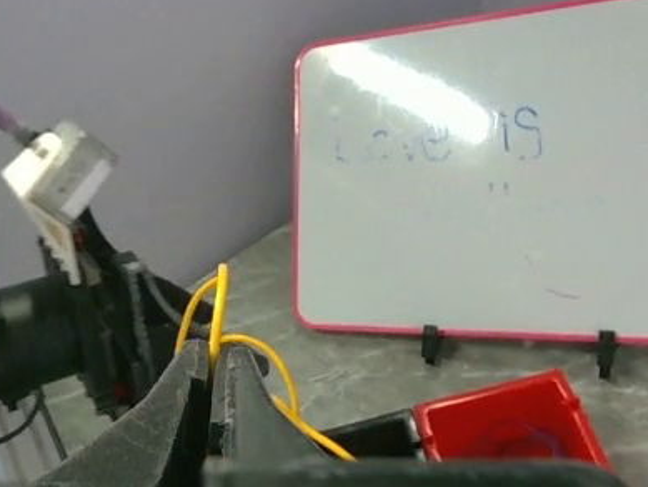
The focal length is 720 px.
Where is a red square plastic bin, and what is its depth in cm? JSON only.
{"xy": [512, 421], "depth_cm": 58.8}
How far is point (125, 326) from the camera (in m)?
0.36
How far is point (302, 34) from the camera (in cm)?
79.7
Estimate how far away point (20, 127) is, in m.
0.36
